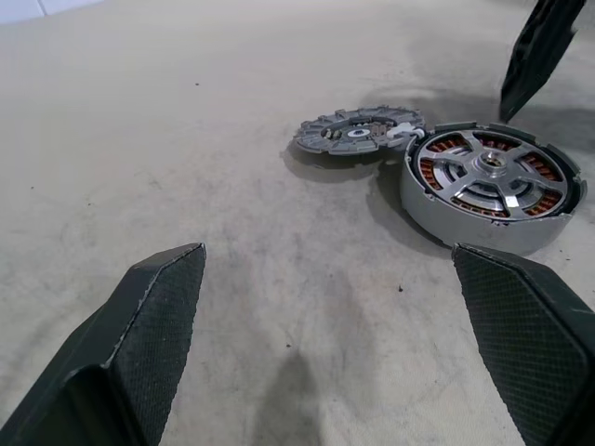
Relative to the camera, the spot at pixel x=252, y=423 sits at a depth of 5.6 inches.
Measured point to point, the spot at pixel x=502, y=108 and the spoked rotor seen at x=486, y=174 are 1.9 inches apart.
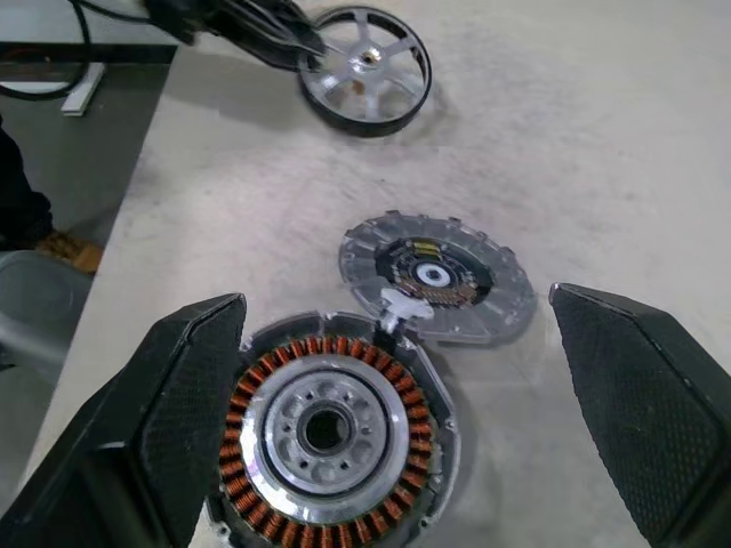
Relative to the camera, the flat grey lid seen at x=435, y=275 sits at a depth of 8.6 inches.
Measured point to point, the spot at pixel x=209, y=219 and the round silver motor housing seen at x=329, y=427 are 5.8 inches apart.
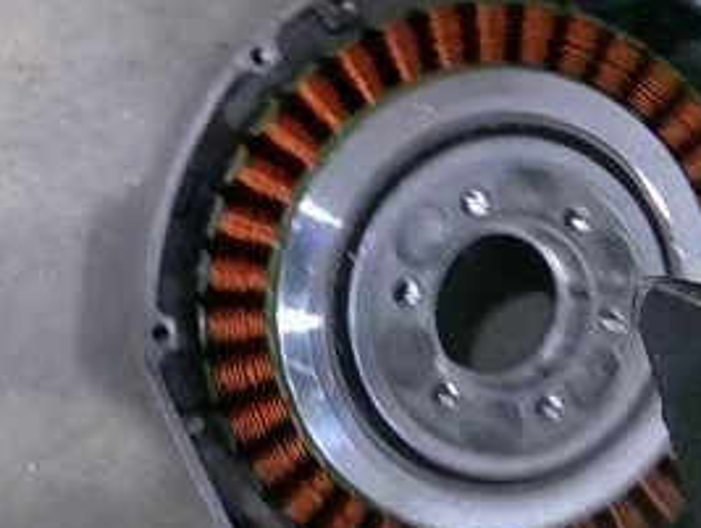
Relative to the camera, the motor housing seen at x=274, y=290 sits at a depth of 5.0 inches.
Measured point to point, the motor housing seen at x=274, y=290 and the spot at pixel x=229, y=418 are 0.7 inches apart.
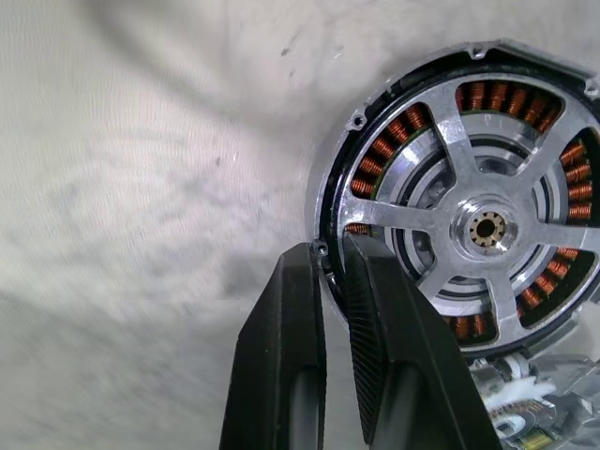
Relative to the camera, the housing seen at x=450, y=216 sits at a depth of 4.3 inches.
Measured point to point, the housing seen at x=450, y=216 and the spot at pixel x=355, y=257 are 1.5 inches apart.
